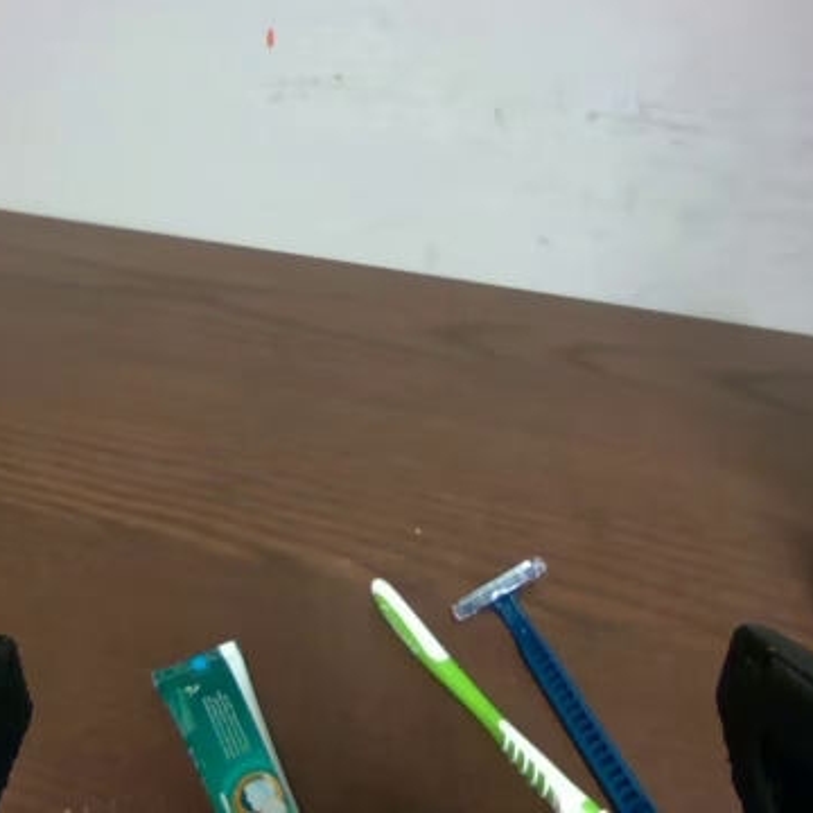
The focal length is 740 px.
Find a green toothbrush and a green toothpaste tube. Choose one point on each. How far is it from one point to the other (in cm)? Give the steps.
Green toothbrush: at (547, 780), depth ≈ 24.5 cm
Green toothpaste tube: at (206, 689), depth ≈ 26.3 cm
Offset in the image plane ≈ 12.0 cm
Depth offset = 26.3 − 24.5 = 1.8 cm
Straight-line distance = √(offset in the image plane² + depth offset²) = √(12.0² + 1.8²) = 12.1 cm
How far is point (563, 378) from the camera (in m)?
0.492
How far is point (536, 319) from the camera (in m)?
0.561
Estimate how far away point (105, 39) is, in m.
0.561
